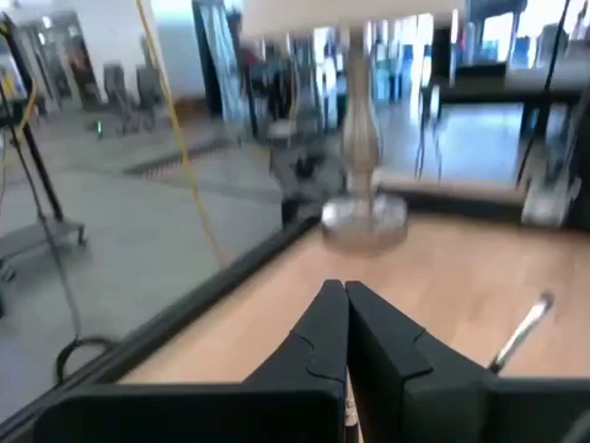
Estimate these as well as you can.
The depth of the spot at (1, 283) is 2.4 meters.
Going straight from the spot at (187, 254) to the spot at (215, 213) covers 0.6 meters.
From the spot at (114, 53) to the spot at (106, 299) it is 4.7 meters.
From where the picture was taken, the spot at (575, 202) is about 0.5 meters away.
The spot at (114, 53) sits 5.6 meters from the camera.
